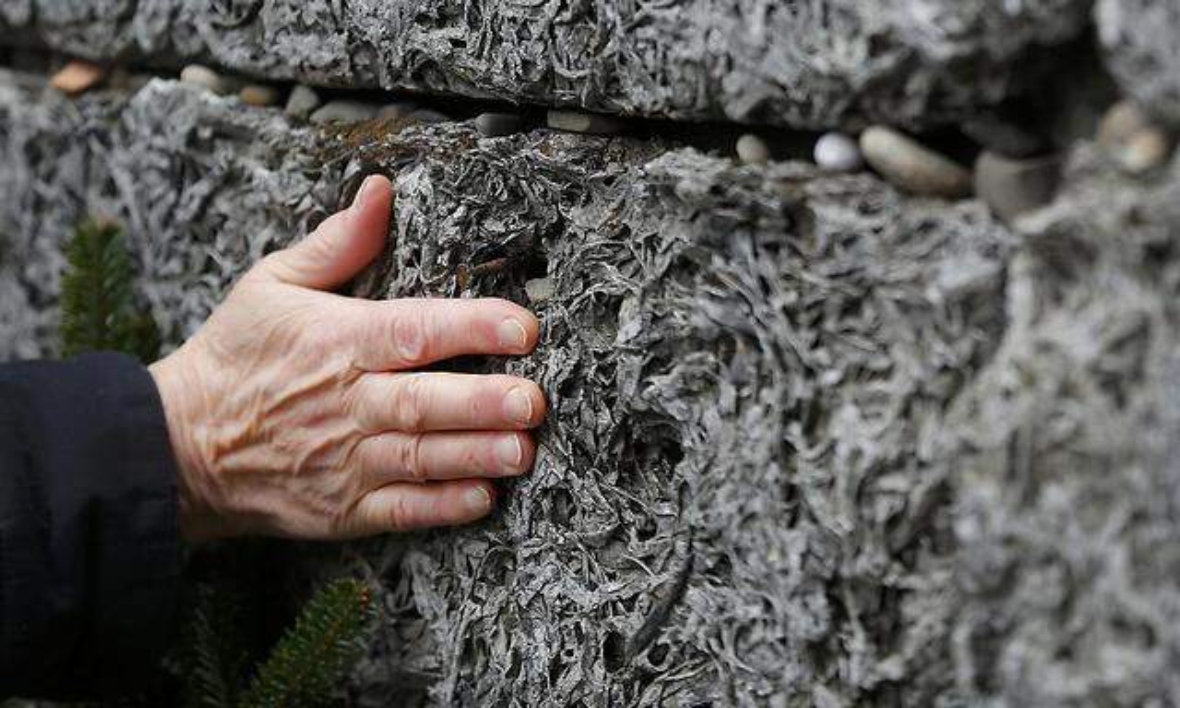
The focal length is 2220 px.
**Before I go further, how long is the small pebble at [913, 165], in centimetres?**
5.2 centimetres

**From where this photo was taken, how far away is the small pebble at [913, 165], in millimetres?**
950 millimetres

